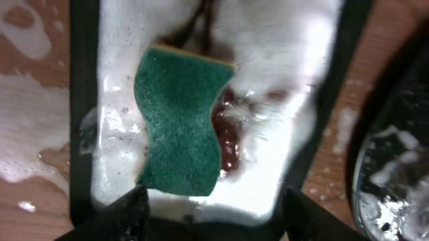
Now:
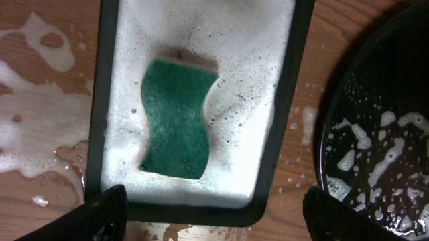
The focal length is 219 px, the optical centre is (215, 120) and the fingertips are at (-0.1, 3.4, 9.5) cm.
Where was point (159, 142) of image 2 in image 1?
[159, 153]
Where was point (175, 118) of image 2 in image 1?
[178, 126]
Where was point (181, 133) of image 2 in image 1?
[187, 145]
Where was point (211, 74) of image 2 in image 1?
[226, 70]
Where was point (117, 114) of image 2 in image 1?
[107, 116]
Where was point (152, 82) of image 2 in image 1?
[148, 80]
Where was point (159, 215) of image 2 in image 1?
[160, 233]
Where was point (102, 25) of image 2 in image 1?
[75, 0]
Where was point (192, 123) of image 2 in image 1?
[200, 131]
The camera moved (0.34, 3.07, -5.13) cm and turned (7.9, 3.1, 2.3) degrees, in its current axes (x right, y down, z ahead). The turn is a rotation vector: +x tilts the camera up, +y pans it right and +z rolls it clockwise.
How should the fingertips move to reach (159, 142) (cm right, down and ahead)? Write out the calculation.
Same point in image 1: (159, 153)
Lens distortion: small
Corrected for the turn = (159, 153) rotated by (-7.9, -3.1, -2.3) degrees = (146, 188)
Disparity in y = 188 − 142 = 46 px
Pixels from centre = 188 − 120 = 68 px
Depth = (focal length × move down − pixels from centre × move ahead) ÷ disparity = (219 × 3.07 − 68 × (-5.13)) ÷ 46 = (672.33 − (-348.84)) ÷ 46 = 1021.17 ÷ 46 = 22.2 cm
Right of the camera = (x − centre x) × depth ÷ focal length = (159 − 215) × 22.2 ÷ 219 = -5.7 cm
Down from the camera = (y − centre y) × depth ÷ focal length = (142 − 120) × 22.2 ÷ 219 = 2.2 cm
From the fingertips = (right, down, depth) − fingertips = (-5.7, 2.2, 22.2) − (-0.1, 3.4, 9.5) = (-5.6, -1.2, 12.7) cm
Between the fingers? no
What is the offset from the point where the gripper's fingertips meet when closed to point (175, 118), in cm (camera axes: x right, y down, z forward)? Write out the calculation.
Same point in image 1: (178, 126)
Lens distortion: small
Corrected for the turn = (178, 126) rotated by (-7.9, -3.1, -2.3) degrees = (166, 159)
Disparity in y = 159 − 118 = 41 px
Pixels from centre = 159 − 120 = 39 px
Depth = (focal length × move down − pixels from centre × move ahead) ÷ disparity = (219 × 3.07 − 39 × (-5.13)) ÷ 41 = (672.33 − (-200.07)) ÷ 41 = 872.4 ÷ 41 = 21.3 cm
Right of the camera = (x − centre x) × depth ÷ focal length = (175 − 215) × 21.3 ÷ 219 = -3.9 cm
Down from the camera = (y − centre y) × depth ÷ focal length = (118 − 120) × 21.3 ÷ 219 = -0.2 cm
From the fingertips = (right, down, depth) − fingertips = (-3.9, -0.2, 21.3) − (-0.1, 3.4, 9.5) = (-3.8, -3.6, 11.8) cm
Between the fingers? no
